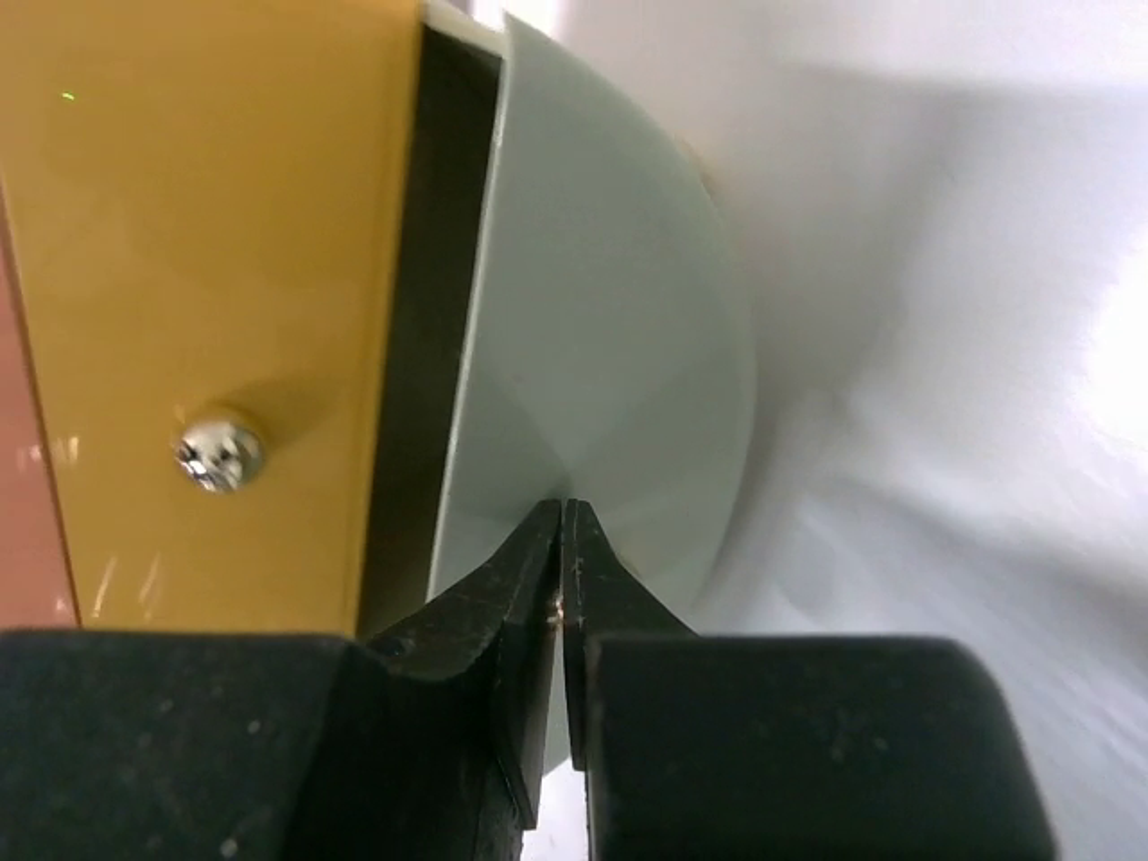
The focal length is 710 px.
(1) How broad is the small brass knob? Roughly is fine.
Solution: around 2 centimetres
